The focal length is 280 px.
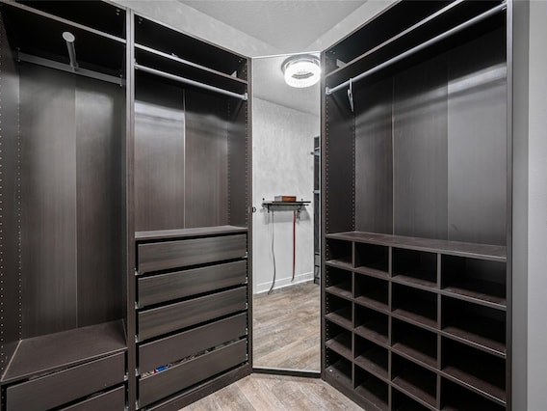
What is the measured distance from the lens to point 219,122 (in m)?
2.26

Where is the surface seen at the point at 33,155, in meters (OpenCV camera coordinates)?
(-1.43, -0.30, 1.70)

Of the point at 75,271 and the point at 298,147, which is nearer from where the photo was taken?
the point at 75,271

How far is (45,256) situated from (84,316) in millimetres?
464

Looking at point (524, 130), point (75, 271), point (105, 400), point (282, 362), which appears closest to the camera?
point (524, 130)

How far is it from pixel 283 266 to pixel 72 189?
5.43 ft

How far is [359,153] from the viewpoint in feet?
6.90

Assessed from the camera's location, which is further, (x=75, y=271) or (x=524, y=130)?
(x=75, y=271)

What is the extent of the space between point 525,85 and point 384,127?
786 millimetres

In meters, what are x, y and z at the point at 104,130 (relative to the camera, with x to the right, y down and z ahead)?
(-1.14, -0.50, 1.91)

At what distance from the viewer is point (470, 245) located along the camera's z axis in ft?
4.68

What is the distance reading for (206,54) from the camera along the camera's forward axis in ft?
6.66

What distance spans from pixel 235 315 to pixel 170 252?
695 millimetres

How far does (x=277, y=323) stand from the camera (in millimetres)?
2598

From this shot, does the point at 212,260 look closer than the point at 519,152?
No

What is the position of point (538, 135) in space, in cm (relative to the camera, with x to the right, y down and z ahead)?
(122, -32, 122)

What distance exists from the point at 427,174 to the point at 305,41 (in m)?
1.83

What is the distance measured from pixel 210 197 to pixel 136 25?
1201 mm

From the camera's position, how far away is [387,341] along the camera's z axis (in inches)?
63.0

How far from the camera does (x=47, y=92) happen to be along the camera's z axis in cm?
173

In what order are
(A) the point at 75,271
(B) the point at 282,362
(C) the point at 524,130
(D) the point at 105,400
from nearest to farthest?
(C) the point at 524,130
(D) the point at 105,400
(A) the point at 75,271
(B) the point at 282,362

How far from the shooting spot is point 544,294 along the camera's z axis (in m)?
1.21

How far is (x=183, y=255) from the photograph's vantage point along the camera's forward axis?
1.79 metres
